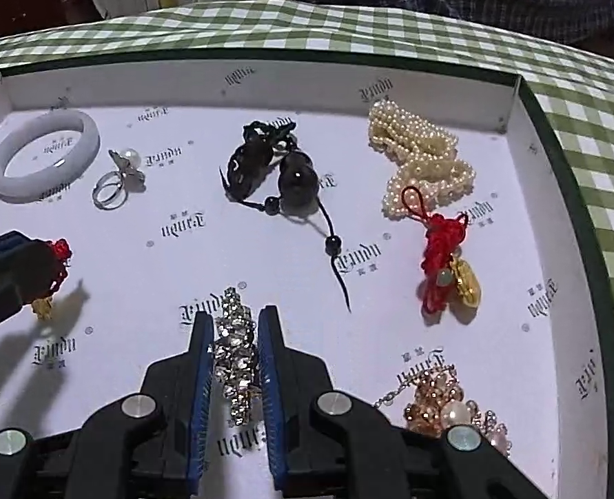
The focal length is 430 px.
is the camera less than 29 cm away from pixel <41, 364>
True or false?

True.

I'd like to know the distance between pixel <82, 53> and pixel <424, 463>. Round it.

About 37 cm.

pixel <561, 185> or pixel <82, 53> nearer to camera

Pixel <561, 185>.

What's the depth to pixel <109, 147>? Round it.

About 20 cm.

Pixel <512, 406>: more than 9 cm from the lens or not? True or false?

True.

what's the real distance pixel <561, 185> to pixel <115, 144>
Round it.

About 22 cm.

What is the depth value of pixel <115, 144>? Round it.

About 21 cm.

